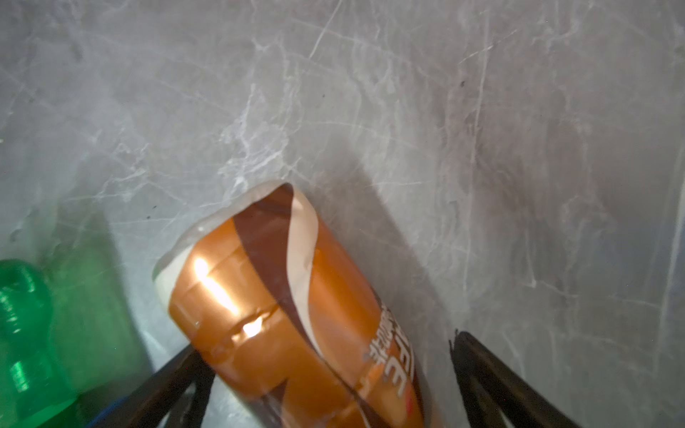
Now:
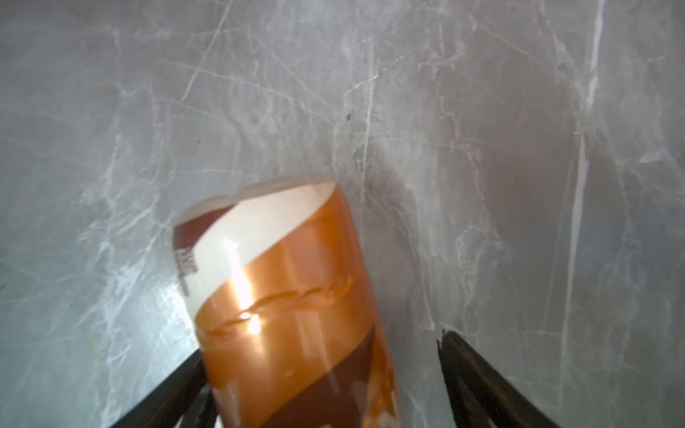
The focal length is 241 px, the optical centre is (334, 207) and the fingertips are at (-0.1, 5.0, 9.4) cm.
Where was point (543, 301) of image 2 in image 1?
[645, 274]
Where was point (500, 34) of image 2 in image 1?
[617, 13]
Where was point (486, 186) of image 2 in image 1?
[594, 160]
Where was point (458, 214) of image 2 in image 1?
[564, 183]
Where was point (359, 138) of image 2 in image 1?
[472, 104]
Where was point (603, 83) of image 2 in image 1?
out of view
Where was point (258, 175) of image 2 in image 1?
[376, 130]
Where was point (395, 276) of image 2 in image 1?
[500, 234]
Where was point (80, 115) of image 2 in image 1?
[221, 64]
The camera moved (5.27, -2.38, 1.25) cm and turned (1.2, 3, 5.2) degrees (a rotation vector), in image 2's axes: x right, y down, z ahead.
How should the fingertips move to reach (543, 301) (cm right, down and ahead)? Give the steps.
Same point in image 1: (645, 274)
Lens distortion: small
Without the rotation = (645, 274) rotated by (-1.2, -3, -5.2) degrees = (619, 249)
Parallax in x = 619 - 543 = 76 px
Pixels from centre = 619 - 334 = 285 px
Depth = (focal length * move right - pixels from centre * move ahead) / parallax = (241 * 5.27 - 285 * 1.25) / 76 = (1270.07 - 356.25) / 76 = 913.82 / 76 = 12.0 cm
Right of the camera: about 10.5 cm
Down from the camera: about 4.4 cm
Offset = (right, down, depth) - fingertips = (10.5, 4.4, 12.0) - (-0.1, 5.0, 9.4) = (10.6, -0.6, 2.6) cm
Is that point where the fingertips would close? no
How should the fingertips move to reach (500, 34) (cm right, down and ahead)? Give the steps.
Same point in image 1: (617, 13)
Lens distortion: small
Without the rotation = (617, 13) rotated by (-1.2, -3, -5.2) degrees = (568, 9)
Parallax in x = 568 - 500 = 68 px
Pixels from centre = 568 - 334 = 234 px
Depth = (focal length * move right - pixels from centre * move ahead) / parallax = (241 * 5.27 - 234 * 1.25) / 68 = (1270.07 - 292.5) / 68 = 977.57 / 68 = 14.4 cm
Right of the camera: about 10.0 cm
Down from the camera: about -9.8 cm
Offset = (right, down, depth) - fingertips = (10.0, -9.8, 14.4) - (-0.1, 5.0, 9.4) = (10.1, -14.8, 5.0) cm
Is that point where the fingertips would close? no
